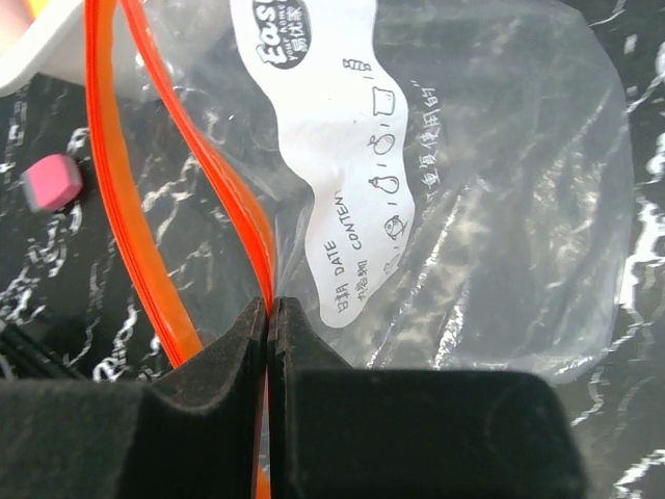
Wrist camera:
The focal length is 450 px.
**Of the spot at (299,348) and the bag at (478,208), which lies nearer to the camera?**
The spot at (299,348).

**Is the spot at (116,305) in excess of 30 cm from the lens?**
Yes.

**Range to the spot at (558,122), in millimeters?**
295 mm.

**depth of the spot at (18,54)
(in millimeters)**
240 mm.

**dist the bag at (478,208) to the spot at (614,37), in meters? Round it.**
0.13 m.

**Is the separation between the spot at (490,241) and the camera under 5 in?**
No.

